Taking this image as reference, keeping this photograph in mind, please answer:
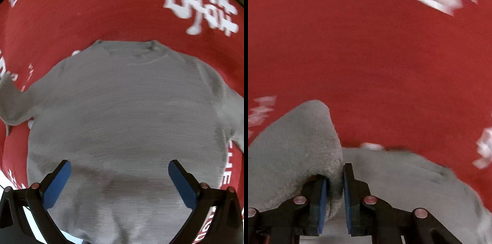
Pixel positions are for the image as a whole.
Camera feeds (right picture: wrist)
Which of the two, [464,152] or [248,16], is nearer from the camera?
[248,16]

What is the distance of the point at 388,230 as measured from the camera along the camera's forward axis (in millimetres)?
59

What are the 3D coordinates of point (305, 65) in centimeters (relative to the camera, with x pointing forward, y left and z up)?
(25.7, 10.8, 10.0)

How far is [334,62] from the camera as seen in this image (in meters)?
0.255

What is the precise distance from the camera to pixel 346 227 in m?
0.197

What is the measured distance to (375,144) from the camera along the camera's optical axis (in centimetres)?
34.1

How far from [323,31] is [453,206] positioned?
45.0 cm

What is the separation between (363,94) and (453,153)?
0.853 ft

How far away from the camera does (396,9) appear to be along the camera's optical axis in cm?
22.2

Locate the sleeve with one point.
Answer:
[294,157]

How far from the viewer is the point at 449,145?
1.121 ft

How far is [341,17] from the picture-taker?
225 mm

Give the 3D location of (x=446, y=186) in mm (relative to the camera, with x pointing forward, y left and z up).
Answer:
(349, -194, -152)

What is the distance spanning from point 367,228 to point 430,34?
0.286 metres

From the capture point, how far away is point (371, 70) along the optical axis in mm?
263

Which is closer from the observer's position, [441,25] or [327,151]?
[327,151]

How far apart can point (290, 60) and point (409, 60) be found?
0.207 meters

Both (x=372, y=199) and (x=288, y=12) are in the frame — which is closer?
(x=372, y=199)
